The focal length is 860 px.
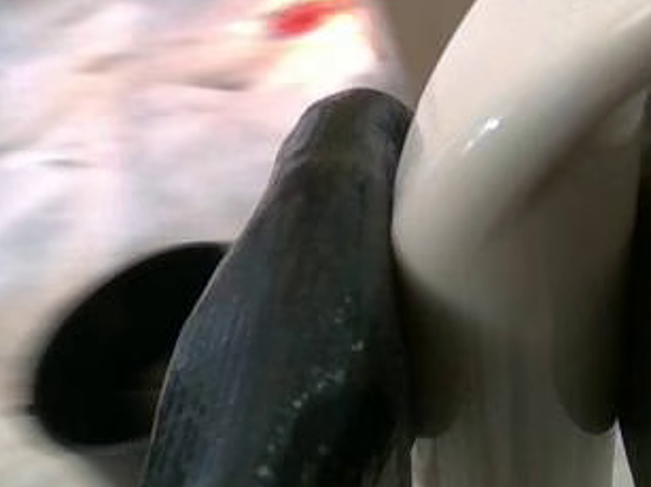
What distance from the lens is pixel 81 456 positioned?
2.685 feet

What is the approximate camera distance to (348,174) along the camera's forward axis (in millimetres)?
70

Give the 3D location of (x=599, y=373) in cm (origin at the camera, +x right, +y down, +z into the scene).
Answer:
(2.3, 1.1, 7.3)

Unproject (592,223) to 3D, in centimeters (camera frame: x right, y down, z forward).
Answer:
(1.9, -0.1, 6.0)

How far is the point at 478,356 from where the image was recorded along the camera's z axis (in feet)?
0.23

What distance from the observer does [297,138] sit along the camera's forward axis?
0.08m

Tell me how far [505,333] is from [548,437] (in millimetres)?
16

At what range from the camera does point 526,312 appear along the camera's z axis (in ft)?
0.21

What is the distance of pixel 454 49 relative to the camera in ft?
0.20

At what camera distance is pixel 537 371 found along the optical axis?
0.07m

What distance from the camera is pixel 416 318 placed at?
68mm

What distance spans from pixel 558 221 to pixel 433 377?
2.0 centimetres

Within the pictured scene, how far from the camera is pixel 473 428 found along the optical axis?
0.08 meters

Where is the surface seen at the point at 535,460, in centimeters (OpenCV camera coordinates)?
(1.9, 2.0, 8.0)
